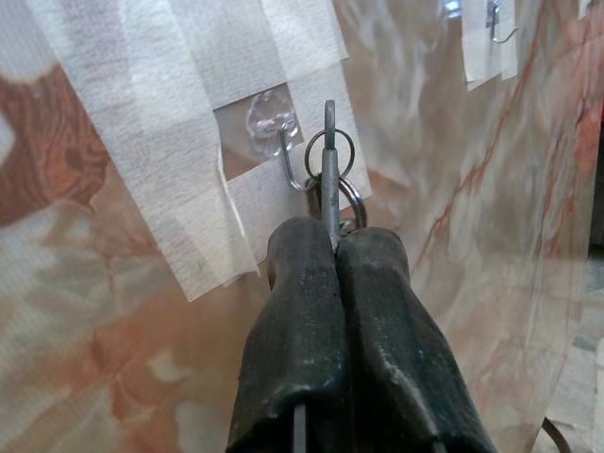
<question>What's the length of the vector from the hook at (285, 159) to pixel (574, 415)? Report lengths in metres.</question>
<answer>Roughly 1.097 metres.</answer>
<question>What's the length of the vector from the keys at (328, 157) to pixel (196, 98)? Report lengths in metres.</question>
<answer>Roughly 0.046 metres.</answer>
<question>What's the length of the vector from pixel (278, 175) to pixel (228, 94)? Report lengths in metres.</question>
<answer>Roughly 0.031 metres.</answer>
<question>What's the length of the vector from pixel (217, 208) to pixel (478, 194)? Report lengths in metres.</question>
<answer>Roughly 0.207 metres.</answer>
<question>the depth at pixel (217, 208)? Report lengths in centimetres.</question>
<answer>Roughly 11.8 centimetres.</answer>
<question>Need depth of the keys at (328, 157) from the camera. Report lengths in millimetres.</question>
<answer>Roughly 129 millimetres.</answer>
